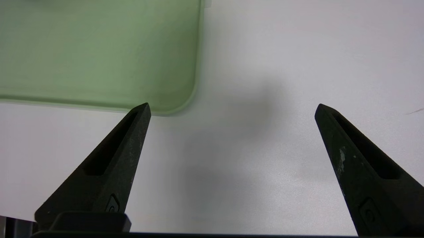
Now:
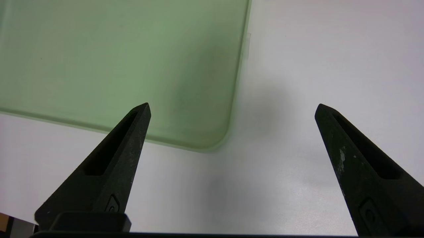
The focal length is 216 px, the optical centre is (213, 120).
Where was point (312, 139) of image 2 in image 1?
[286, 89]
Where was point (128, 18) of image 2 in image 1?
out of view
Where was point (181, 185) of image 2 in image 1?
[152, 154]
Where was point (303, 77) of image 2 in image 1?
[272, 22]
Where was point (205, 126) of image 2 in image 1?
[170, 87]
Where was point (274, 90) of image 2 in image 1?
[242, 39]
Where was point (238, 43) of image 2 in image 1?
out of view
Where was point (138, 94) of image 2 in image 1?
[93, 59]
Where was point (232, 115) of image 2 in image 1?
[199, 72]
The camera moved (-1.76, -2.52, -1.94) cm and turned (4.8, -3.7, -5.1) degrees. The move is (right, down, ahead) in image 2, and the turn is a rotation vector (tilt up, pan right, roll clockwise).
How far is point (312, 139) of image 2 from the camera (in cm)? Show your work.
In image 1: (286, 89)
Lens distortion: small
With the camera's turn undone = (286, 89) rotated by (-4.8, 3.7, 5.1) degrees = (303, 114)
Shift in y = 114 − 139 = -25 px
Pixels from centre = 114 − 120 = -6 px
Depth = (focal length × move down − pixels from centre × move ahead) ÷ shift = (216 × (-2.52) − (-6) × (-1.94)) ÷ (-25) = (-544.32 − 11.64) ÷ (-25) = -555.96 ÷ (-25) = 22.2 cm
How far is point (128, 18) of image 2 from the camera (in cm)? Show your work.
In image 1: out of view, so can't triangulate
Depth ≈ 28.0 cm
